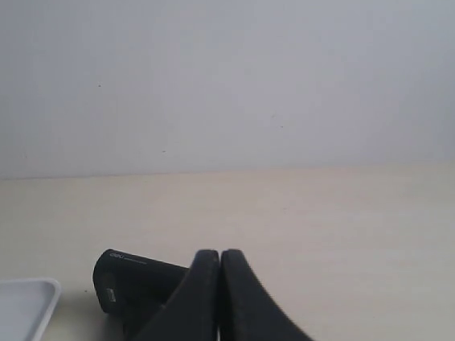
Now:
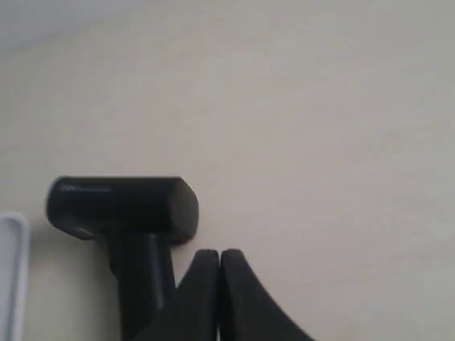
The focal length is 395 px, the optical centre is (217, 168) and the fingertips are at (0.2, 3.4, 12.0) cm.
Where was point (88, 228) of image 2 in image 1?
[117, 293]
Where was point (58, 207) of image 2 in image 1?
[103, 267]
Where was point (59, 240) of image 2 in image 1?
[80, 309]
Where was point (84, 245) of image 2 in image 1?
[99, 317]
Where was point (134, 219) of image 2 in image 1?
[156, 286]
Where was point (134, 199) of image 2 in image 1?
[162, 271]
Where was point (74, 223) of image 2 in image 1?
[110, 284]
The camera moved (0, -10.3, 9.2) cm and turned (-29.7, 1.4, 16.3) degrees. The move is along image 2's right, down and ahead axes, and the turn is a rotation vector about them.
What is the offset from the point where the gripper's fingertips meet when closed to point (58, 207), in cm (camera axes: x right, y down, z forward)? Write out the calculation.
Same point in image 1: (103, 267)
Lens distortion: small
With the camera's turn undone = (103, 267) rotated by (29.7, -1.4, -16.3) degrees = (97, 90)
Parallax in y = 90 − 207 = -117 px
Pixels from centre = 90 − 168 = -78 px
Depth = (focal length × move down − pixels from centre × move ahead) / parallax = (395 × (-10.3) − (-78) × 9.2) / (-117) = (-4068.5 − (-717.6)) / (-117) = -3350.9 / (-117) = 28.6 cm
Right of the camera = (x − centre x) × depth / focal length = (58 − 217) × 28.6 / 395 = -11.5 cm
Down from the camera = (y − centre y) × depth / focal length = (207 − 168) × 28.6 / 395 = 2.8 cm
Offset = (right, down, depth) − fingertips = (-11.5, 2.8, 28.6) − (0.2, 3.4, 12.0) = (-11.7, -0.6, 16.6) cm
Between the fingers? no
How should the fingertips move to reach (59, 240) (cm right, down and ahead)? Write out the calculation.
Same point in image 1: (80, 309)
Lens distortion: small
With the camera's turn undone = (80, 309) rotated by (29.7, -1.4, -16.3) degrees = (93, 133)
Parallax in y = 133 − 240 = -107 px
Pixels from centre = 133 − 168 = -35 px
Depth = (focal length × move down − pixels from centre × move ahead) / parallax = (395 × (-10.3) − (-35) × 9.2) / (-107) = (-4068.5 − (-322)) / (-107) = -3746.5 / (-107) = 35.0 cm
Right of the camera = (x − centre x) × depth / focal length = (59 − 217) × 35.0 / 395 = -14.0 cm
Down from the camera = (y − centre y) × depth / focal length = (240 − 168) × 35.0 / 395 = 6.4 cm
Offset = (right, down, depth) − fingertips = (-14.0, 6.4, 35.0) − (0.2, 3.4, 12.0) = (-14.2, 3.0, 23.0) cm
Between the fingers? no
